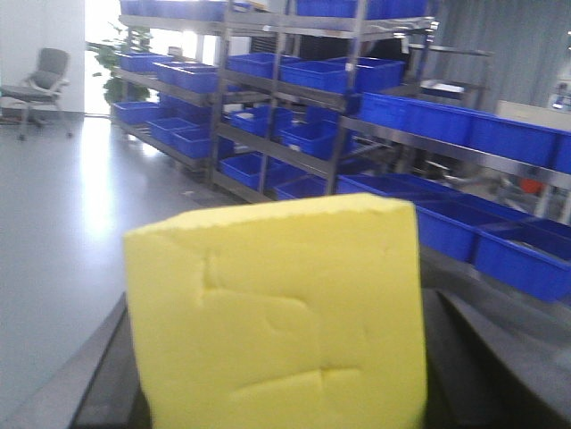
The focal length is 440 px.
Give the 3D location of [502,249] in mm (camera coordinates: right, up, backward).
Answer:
(936, -218, -1910)

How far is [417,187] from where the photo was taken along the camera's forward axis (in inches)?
109.37

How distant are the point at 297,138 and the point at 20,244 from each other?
1.690m

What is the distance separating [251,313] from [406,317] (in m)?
0.029

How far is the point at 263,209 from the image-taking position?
0.260 feet

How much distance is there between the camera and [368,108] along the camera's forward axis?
2.492 m

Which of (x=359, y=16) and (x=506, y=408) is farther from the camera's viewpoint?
(x=359, y=16)

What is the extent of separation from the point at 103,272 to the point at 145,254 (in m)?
2.312

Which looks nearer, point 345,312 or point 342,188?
point 345,312

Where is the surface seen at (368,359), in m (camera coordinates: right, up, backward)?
(0.015, -0.029, -0.081)

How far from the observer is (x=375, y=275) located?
0.080 metres

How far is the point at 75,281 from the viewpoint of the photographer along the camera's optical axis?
206.4cm

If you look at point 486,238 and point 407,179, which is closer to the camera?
point 486,238

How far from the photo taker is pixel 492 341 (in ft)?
0.281

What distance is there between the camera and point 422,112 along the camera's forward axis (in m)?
2.201

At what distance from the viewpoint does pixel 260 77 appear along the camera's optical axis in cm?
315.0

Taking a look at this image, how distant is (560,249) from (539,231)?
12.9 centimetres

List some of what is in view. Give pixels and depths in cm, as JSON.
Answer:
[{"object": "yellow foam block", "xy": [277, 304], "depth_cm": 7.8}]
